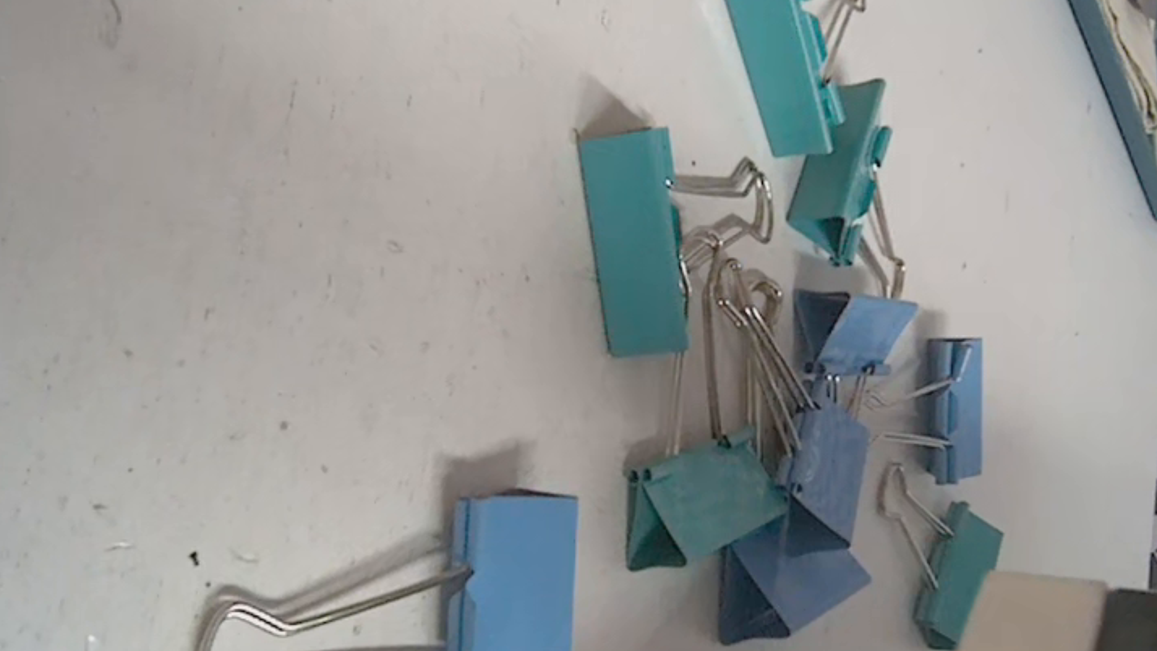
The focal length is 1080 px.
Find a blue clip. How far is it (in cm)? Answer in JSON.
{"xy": [511, 530], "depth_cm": 23.1}
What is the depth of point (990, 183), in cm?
48.3
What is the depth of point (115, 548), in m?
0.178
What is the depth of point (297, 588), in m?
0.205
